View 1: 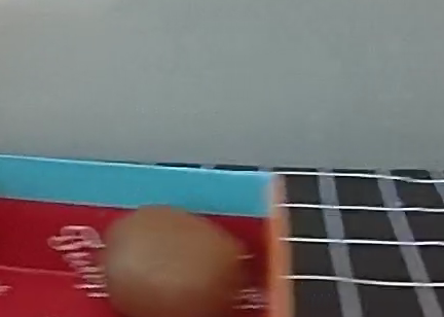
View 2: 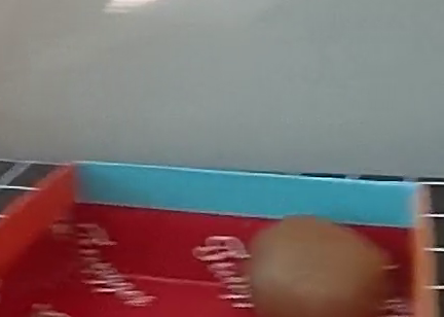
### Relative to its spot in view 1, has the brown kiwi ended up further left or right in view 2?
right

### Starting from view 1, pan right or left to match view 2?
left

